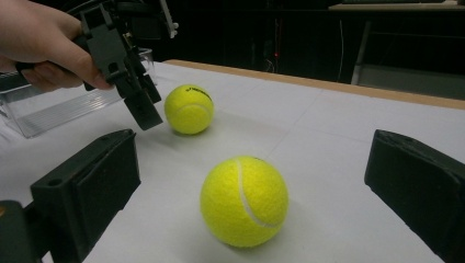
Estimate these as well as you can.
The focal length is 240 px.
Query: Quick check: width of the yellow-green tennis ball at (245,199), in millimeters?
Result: 60 mm
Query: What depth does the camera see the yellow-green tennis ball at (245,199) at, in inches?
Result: 6.0 in
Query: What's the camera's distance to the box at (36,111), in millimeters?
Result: 340 mm
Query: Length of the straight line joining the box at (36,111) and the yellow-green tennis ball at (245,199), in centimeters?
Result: 35.3 cm
